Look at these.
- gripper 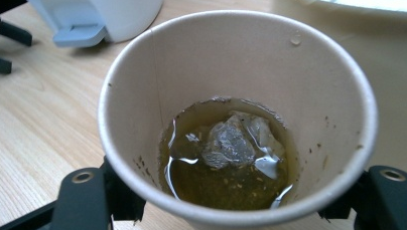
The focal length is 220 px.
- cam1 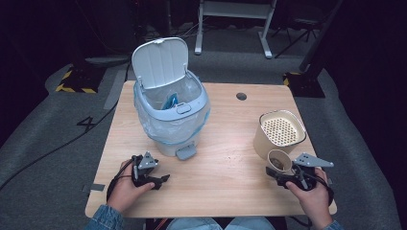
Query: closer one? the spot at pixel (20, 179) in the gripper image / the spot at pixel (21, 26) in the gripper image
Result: the spot at pixel (20, 179) in the gripper image
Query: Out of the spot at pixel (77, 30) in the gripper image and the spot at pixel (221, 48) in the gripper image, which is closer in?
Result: the spot at pixel (221, 48) in the gripper image
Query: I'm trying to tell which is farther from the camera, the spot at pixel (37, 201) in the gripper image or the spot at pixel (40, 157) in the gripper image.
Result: the spot at pixel (40, 157) in the gripper image
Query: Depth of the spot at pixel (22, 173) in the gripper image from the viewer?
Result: roughly 19.6 cm
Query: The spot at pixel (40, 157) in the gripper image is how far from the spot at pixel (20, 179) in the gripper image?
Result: roughly 2.3 cm
